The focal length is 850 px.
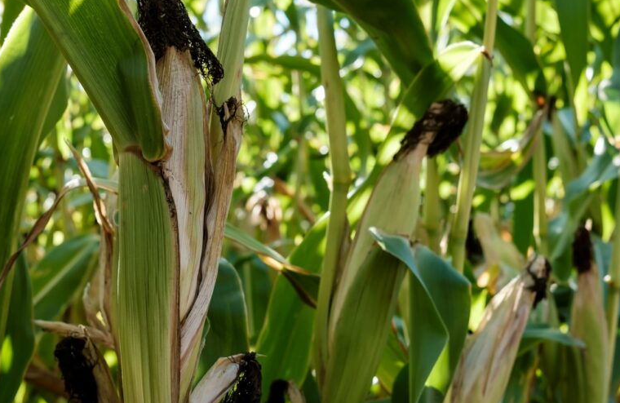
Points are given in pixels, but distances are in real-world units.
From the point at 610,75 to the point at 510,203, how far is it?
1262 mm

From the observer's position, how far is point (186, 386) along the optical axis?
0.60 m

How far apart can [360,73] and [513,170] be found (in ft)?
4.89

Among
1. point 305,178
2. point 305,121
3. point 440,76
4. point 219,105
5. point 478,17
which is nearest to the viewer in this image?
point 219,105

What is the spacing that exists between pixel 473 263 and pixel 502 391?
603 mm

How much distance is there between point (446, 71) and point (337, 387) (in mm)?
348

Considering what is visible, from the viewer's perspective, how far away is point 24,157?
0.78 m

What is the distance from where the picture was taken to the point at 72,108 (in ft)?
7.52

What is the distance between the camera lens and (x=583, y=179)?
1.14 meters

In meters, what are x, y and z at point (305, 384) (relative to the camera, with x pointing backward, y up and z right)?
(-1.05, -0.23, -0.01)

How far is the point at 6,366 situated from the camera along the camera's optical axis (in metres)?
0.86

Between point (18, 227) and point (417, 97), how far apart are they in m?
0.43

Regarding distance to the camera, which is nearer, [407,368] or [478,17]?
[407,368]

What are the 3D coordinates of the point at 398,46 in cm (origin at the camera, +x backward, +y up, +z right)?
(-90, 16, 9)

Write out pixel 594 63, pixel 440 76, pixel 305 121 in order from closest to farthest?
pixel 440 76, pixel 594 63, pixel 305 121

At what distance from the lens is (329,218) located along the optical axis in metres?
0.91

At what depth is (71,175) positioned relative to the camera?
88.2 inches

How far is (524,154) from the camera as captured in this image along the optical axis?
1.12m

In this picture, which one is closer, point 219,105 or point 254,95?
point 219,105

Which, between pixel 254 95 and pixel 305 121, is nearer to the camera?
pixel 305 121

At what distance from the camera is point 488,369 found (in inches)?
34.1

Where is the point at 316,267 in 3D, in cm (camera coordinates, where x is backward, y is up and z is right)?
(-106, -8, 1)

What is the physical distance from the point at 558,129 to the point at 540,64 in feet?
0.53
